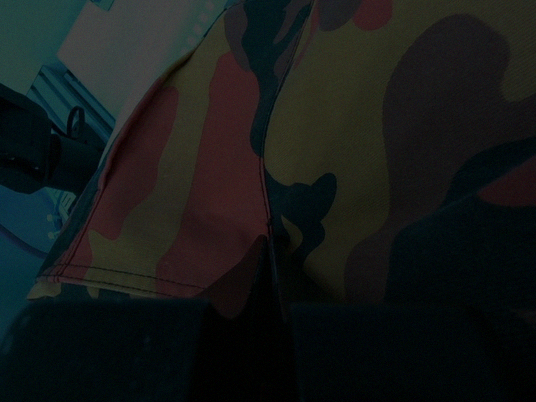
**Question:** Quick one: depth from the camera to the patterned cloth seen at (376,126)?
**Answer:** 11 cm

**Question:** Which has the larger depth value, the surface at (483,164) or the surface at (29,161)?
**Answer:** The surface at (29,161)

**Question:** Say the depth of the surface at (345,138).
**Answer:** 12 cm

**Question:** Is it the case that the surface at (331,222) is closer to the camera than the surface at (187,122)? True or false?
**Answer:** True

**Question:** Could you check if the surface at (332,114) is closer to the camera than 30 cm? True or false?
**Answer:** True

